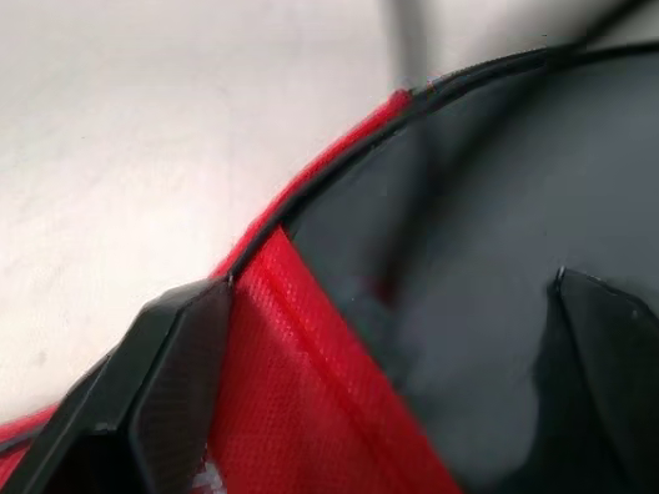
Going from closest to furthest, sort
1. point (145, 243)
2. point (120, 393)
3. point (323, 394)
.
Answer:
point (120, 393)
point (323, 394)
point (145, 243)

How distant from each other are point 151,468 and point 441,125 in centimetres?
9.4

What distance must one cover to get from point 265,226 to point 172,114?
0.058 m

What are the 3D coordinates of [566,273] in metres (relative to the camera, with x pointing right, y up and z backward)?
(0.047, -0.005, -0.096)

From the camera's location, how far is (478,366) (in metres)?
0.095

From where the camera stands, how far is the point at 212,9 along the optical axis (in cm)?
16.5

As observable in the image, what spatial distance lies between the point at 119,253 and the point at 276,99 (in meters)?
0.061

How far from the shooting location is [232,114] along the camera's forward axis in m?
0.141

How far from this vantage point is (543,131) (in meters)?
0.116

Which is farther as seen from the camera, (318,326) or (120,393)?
(318,326)

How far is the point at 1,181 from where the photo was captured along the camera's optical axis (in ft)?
0.437

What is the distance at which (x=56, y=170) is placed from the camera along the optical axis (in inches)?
5.30

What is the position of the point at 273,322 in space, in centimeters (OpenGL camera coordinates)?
(-1.1, -1.5, -9.7)

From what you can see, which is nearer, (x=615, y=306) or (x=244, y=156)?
(x=615, y=306)

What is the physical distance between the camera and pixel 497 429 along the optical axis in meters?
0.089

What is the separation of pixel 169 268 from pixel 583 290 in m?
0.090

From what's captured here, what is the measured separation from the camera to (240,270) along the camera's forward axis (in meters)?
0.103

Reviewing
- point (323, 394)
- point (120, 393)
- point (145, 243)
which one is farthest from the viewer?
point (145, 243)

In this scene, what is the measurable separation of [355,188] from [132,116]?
0.074 m

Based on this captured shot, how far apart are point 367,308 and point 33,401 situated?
0.072 metres

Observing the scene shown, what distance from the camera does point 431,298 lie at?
0.101 m

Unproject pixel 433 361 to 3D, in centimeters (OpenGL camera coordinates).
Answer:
(2.0, -2.2, -9.6)

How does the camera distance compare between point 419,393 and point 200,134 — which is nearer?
point 419,393
